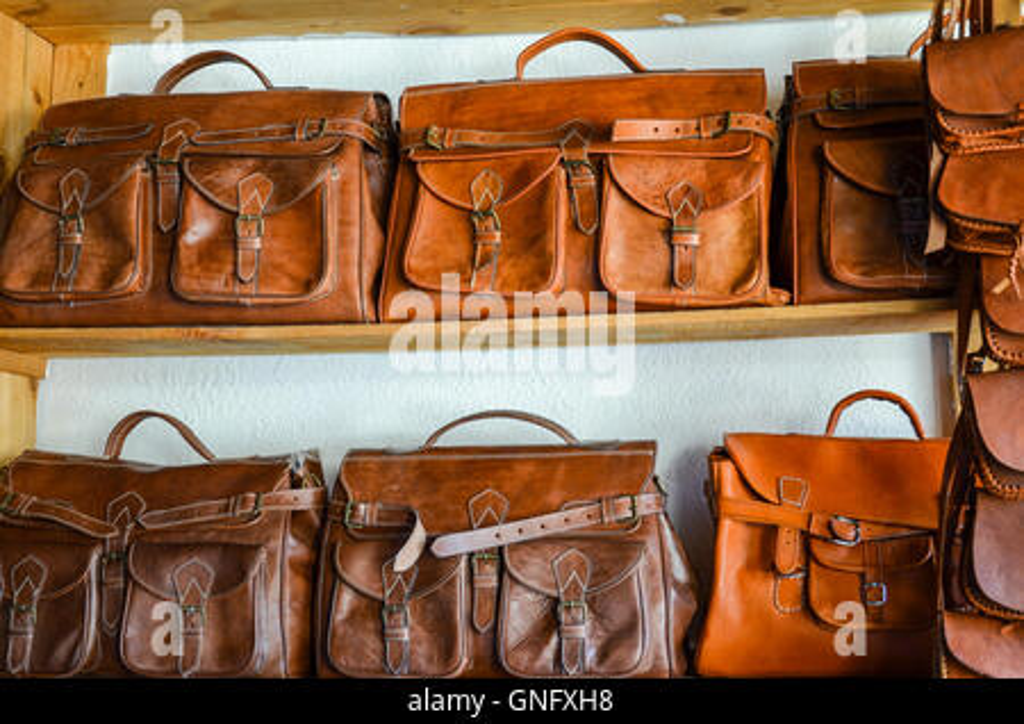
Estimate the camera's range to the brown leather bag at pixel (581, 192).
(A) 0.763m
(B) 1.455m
(B)
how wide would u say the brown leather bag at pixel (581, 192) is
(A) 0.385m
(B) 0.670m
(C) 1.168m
(A)
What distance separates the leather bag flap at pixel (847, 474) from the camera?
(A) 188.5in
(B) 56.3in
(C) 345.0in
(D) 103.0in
(B)
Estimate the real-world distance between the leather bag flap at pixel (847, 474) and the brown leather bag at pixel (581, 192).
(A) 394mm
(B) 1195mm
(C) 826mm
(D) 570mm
(A)
